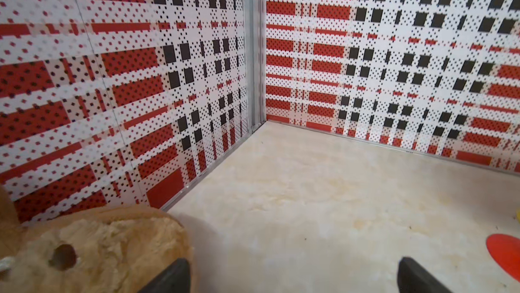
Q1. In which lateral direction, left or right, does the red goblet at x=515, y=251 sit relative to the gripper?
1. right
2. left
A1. 1. right

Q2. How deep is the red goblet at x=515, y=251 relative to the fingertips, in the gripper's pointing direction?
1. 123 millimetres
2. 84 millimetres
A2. 1. 123 millimetres

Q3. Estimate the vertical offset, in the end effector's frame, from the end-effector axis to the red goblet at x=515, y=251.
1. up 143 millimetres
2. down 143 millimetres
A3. 2. down 143 millimetres

